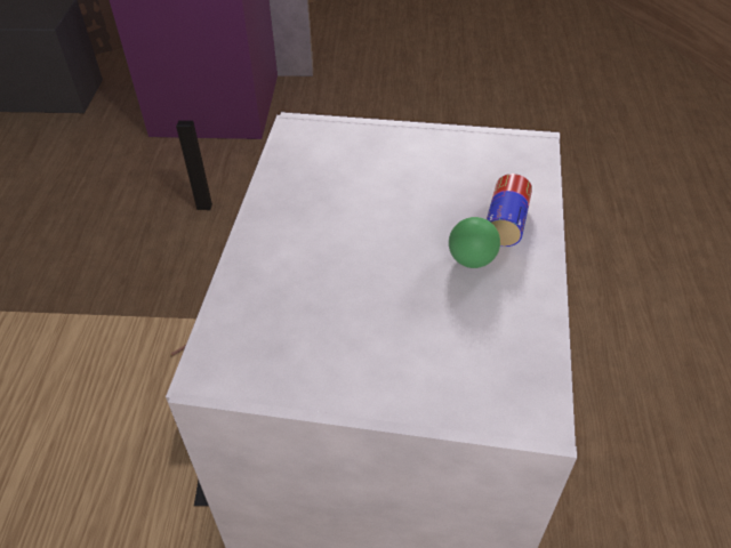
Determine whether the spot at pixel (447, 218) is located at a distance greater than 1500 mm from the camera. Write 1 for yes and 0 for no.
0
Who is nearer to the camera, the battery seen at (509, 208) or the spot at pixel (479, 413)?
The spot at pixel (479, 413).
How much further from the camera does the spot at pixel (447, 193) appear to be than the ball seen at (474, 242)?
96 mm.
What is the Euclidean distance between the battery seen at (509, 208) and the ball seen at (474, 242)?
56 mm.
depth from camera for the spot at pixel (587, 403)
2062 mm.
